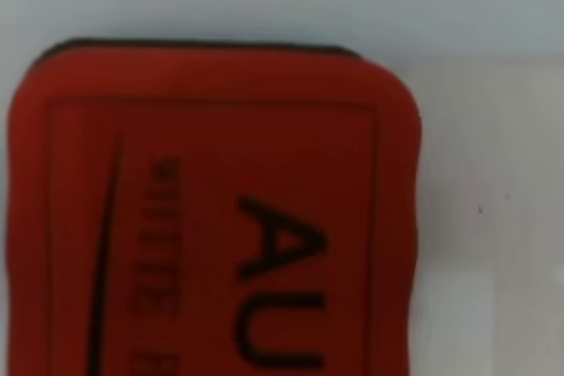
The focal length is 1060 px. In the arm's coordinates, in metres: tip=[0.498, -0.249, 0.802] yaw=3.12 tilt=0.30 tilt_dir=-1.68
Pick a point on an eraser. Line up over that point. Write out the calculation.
Eraser: at (211, 272)
Spot straight below the gripper: (160, 267)
Gap right in the image ~ 0.007 m
Gap up in the image ~ -0.001 m
Image right, in the arm's axes = (cos(yaw), sin(yaw)) = (cos(3.12), sin(3.12)) = (-1.000, 0.022)
Image up, in the arm's axes = (-sin(yaw), cos(yaw)) = (-0.022, -1.000)
Move = gap right * image right + gap up * image up = 0.007 * (-1.000, 0.022) + (-0.001) * (-0.022, -1.000) = (-0.007, 0.001) m
Target = tip + move = (0.498, -0.249) + (-0.007, 0.001) = (0.491, -0.248) m
Length of the move = sqrt((-0.007)**2 + 0.001**2) = 0.007 m
Lined up already (within 0.02 m)? 0.007 < 0.02, so yes
